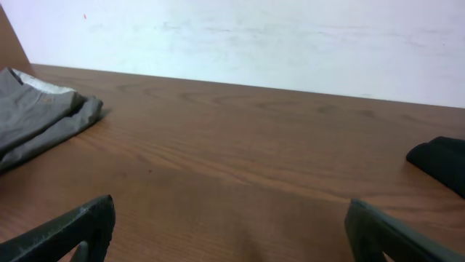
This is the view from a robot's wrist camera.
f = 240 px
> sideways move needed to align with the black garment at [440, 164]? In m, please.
right: 0.298
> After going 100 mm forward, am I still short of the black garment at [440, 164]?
yes
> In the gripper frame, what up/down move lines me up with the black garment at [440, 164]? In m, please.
down: 0.111
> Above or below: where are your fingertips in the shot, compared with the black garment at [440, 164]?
below
